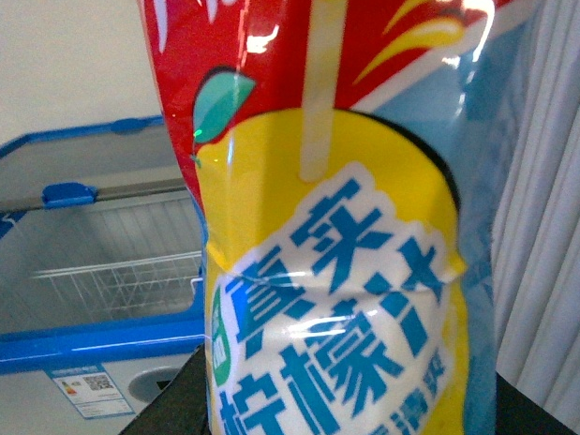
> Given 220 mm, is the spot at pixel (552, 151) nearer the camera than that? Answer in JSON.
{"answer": false}
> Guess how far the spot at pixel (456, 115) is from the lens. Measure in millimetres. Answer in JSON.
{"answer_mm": 55}
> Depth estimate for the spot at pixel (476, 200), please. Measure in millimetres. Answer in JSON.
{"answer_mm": 62}
